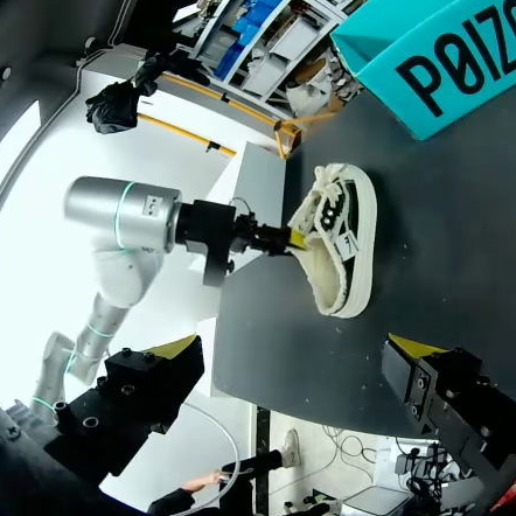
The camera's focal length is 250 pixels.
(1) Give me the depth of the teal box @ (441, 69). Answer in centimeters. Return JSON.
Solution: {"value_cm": 20.2}
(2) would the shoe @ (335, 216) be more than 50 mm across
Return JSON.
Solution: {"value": true}
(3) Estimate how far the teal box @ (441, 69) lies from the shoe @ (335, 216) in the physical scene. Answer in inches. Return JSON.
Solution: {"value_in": 10.3}
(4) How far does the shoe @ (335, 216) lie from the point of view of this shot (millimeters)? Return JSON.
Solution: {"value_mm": 342}
